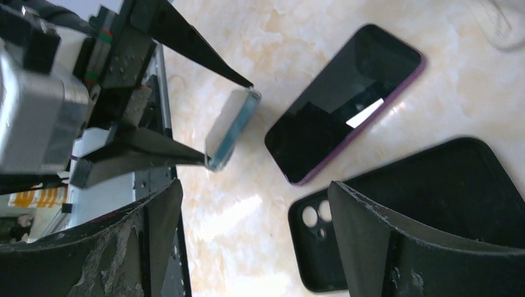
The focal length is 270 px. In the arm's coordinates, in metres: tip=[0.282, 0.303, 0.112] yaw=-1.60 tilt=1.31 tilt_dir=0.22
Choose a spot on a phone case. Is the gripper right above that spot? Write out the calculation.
Phone case: at (456, 172)
Going straight down, the gripper lands at: (338, 206)
Gap right in the image ≈ 0.085 m
Gap up in the image ≈ 0.012 m
Image right, in the arm's axes = (cos(yaw), sin(yaw)) = (cos(-1.60), sin(-1.60)) = (-0.029, -1.000)
Image up, in the arm's axes = (-sin(yaw), cos(yaw)) = (1.000, -0.029)
Move = gap right × image right + gap up × image up = 0.085 × (-0.029, -1.000) + 0.012 × (1.000, -0.029) = (0.010, -0.085) m
Target = tip + move = (0.282, 0.303) + (0.010, -0.085) = (0.292, 0.218) m
Distance to move = √(0.010² + (-0.085)²) = 0.086 m
Lined up (within 0.02 m)? 0.086 ≥ 0.02, so no
